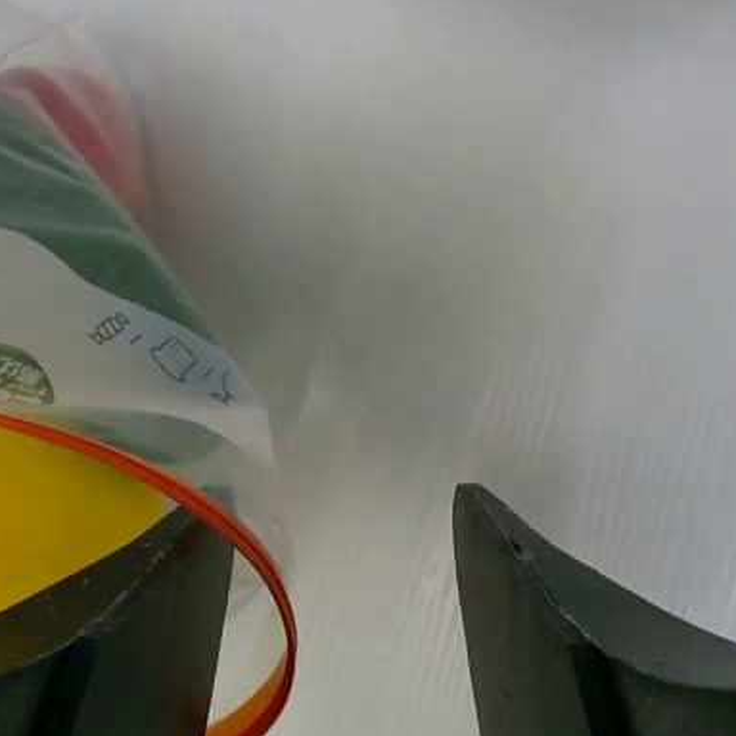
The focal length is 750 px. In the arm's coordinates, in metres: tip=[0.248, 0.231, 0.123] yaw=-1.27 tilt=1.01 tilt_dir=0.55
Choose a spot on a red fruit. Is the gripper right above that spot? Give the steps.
Red fruit: pixel (106, 121)
Going straight down, the gripper lands at: (463, 486)
Error right in the image: about -0.145 m
Error up in the image: about 0.146 m
Image right, in the arm's axes = (cos(yaw), sin(yaw)) = (cos(-1.27), sin(-1.27)) = (0.296, -0.955)
Image up, in the arm's axes = (-sin(yaw), cos(yaw)) = (0.955, 0.296)
Move = error right * image right + error up * image up = -0.145 * (0.296, -0.955) + 0.146 * (0.955, 0.296) = (0.097, 0.182) m
Goal = tip + move = (0.248, 0.231) + (0.097, 0.182) = (0.345, 0.413) m
Distance to move = sqrt(0.097^2 + 0.182^2) = 0.206 m
Lined up (within 0.02 m)? 0.206 >= 0.02, so no
